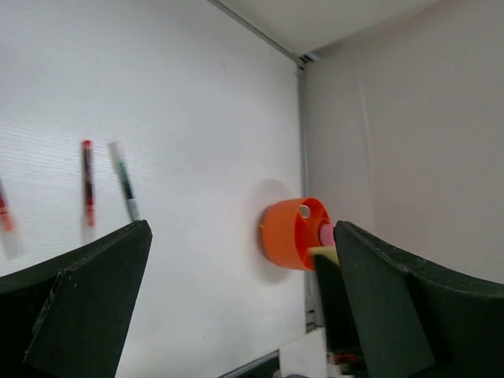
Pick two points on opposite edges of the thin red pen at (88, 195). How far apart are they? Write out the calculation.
Real span ≈ 11.2 cm
Endpoints: (87, 140), (90, 226)
Span in pixels = sqrt((90 - 87)^2 + (226 - 140)^2) = 86 px
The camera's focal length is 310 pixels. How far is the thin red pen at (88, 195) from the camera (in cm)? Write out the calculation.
Depth = focal length * real span / span in pixels = 310 * 11.2 / 86 = 40.4 cm
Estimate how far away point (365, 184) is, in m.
0.77
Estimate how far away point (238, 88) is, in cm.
63.8
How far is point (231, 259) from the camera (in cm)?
57.6
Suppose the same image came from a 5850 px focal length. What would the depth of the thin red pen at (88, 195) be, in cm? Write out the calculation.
Depth = focal length * real span / span in pixels = 5850 * 11.2 / 86 = 761.9 cm
